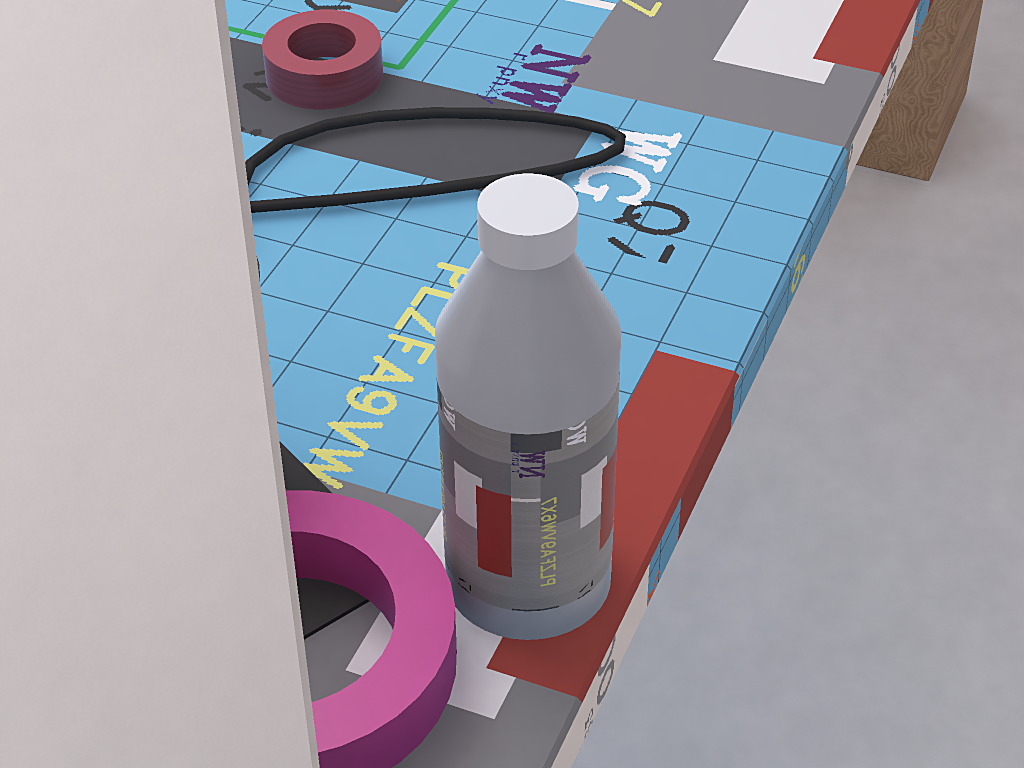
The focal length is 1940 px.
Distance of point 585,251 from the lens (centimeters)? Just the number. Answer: 81.8
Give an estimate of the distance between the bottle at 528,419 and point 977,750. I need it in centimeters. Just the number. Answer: 107.4
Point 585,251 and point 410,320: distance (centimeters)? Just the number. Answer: 8.5
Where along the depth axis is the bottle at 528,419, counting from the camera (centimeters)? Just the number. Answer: 59.2
